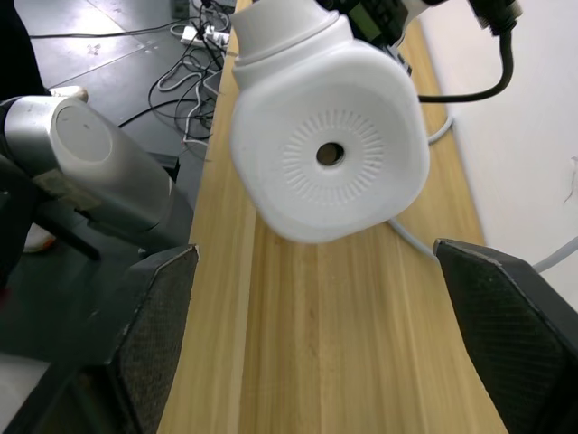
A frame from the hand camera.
Question: How far off is point [379, 113] from whoever took this picture in m?
Answer: 0.104

Question: hey which is further back, point [386, 44] or point [246, 165]
Answer: point [386, 44]

Question: nearer the camera? point [442, 378] or point [323, 187]
Answer: point [323, 187]

Question: Not the pixel distance, the real one: how far is point [246, 165] from point [301, 217] in m?
Answer: 0.026

Question: which of point [301, 217] and point [32, 178] does the camera see from farther away
Answer: point [32, 178]

Question: How far apart, point to point, are point [386, 44] and point [379, 113] in m?
Answer: 0.123

